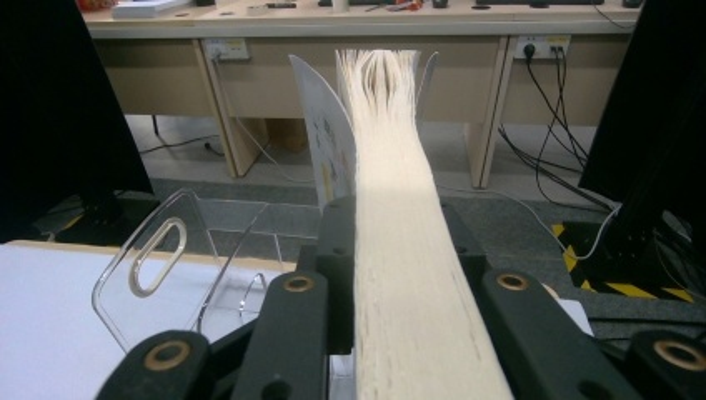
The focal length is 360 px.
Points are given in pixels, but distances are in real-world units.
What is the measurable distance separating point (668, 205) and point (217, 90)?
171.1 cm

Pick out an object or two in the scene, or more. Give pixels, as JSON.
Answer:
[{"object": "slotted clear divider", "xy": [154, 267]}]

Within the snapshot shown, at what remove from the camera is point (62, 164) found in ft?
4.543

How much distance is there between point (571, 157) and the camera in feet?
6.045

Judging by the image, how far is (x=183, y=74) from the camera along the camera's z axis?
1537 mm

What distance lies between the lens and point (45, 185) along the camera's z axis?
4.776ft

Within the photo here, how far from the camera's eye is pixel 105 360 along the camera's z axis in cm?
36.7

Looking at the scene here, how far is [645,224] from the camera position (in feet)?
3.882

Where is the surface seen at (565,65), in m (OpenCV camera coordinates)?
(0.759, -0.482, 1.284)

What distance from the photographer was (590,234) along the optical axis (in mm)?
1378

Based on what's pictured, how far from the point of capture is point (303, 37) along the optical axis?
1362 millimetres

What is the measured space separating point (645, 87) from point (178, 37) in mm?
1616

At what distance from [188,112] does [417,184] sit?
1.791m

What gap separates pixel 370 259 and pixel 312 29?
1415mm

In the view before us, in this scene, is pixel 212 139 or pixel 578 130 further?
pixel 212 139

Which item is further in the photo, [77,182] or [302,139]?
[302,139]

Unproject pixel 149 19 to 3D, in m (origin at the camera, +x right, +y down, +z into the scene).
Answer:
(-0.826, -0.736, 1.456)

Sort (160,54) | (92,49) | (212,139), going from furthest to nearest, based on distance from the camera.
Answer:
(212,139) → (160,54) → (92,49)
